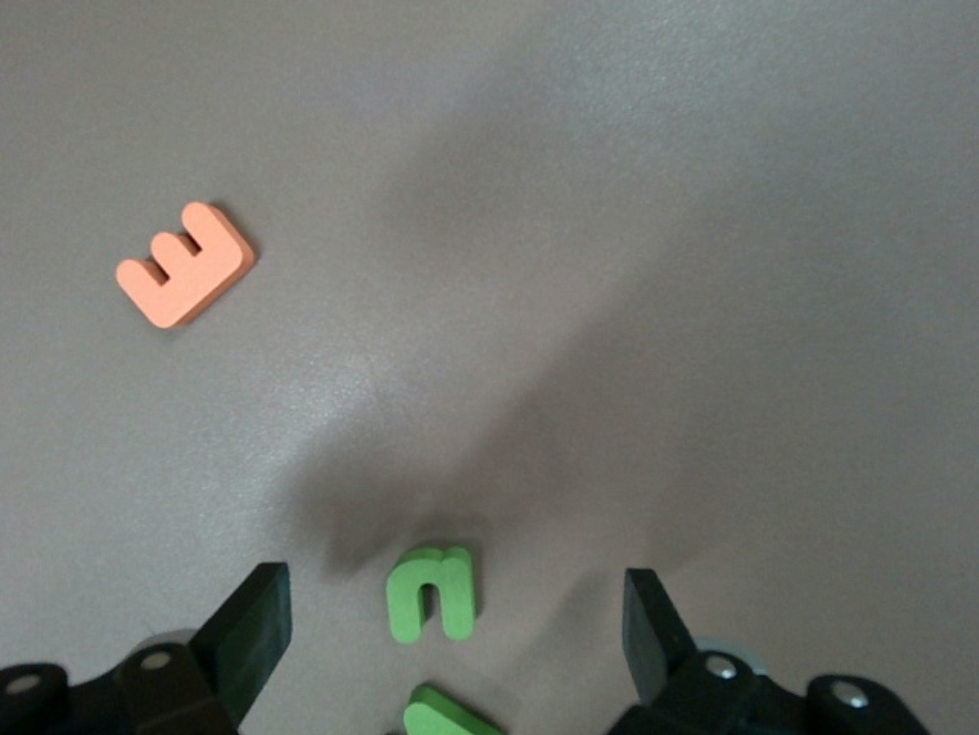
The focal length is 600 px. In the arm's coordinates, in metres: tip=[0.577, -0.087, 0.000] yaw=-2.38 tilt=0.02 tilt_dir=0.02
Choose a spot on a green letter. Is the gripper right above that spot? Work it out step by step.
Green letter: at (447, 570)
Spot straight below the gripper: (456, 598)
Offset right in the picture ≈ -0.002 m
Offset up in the picture ≈ 0.009 m
Picture right, in the arm's axes = (cos(yaw), sin(yaw)) = (cos(-2.38), sin(-2.38)) = (-0.724, -0.690)
Picture up, in the arm's axes = (-sin(yaw), cos(yaw)) = (0.690, -0.724)
Move = offset right × picture right + offset up × picture up = -0.002 × (-0.724, -0.690) + 0.009 × (0.690, -0.724) = (0.008, -0.005) m
New position = tip + move = (0.577, -0.087) + (0.008, -0.005) = (0.585, -0.092) m
Length of the move = √(0.008² + (-0.005)²) = 0.009 m
Lined up (within 0.02 m)? 0.009 < 0.02, so yes
